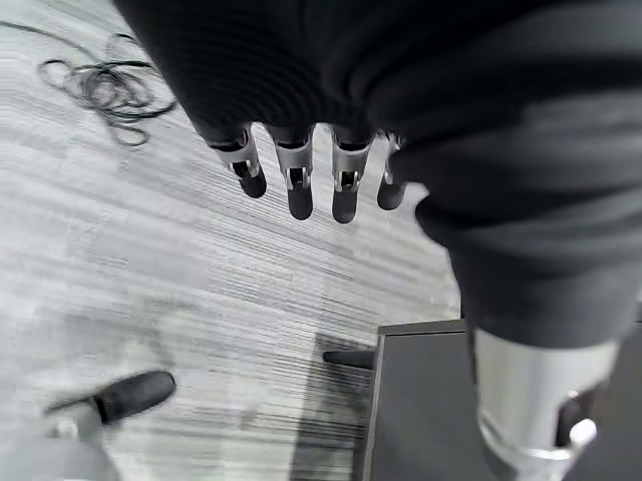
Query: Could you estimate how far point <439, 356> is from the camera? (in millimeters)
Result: Roughly 425mm.
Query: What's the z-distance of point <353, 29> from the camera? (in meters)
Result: 0.051m, roughly.
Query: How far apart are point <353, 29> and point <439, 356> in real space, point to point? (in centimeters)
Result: About 43.6cm apart.
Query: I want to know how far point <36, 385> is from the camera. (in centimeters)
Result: Approximately 47.1cm.
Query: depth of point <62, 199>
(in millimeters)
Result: Somewhere near 531mm.
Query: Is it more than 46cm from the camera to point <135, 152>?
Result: yes
